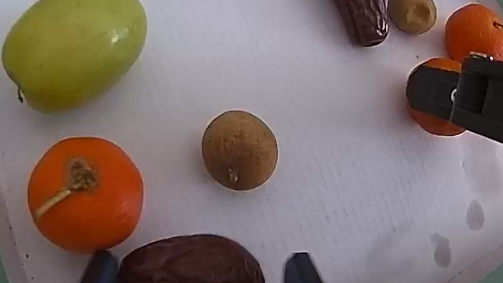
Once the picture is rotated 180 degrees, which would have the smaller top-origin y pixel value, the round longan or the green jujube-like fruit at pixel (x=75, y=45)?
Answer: the round longan
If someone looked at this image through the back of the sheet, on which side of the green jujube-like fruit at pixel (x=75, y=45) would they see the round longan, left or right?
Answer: left
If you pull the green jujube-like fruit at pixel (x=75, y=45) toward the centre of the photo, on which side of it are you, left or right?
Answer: right
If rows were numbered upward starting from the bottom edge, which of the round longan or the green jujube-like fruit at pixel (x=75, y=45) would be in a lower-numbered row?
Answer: the round longan
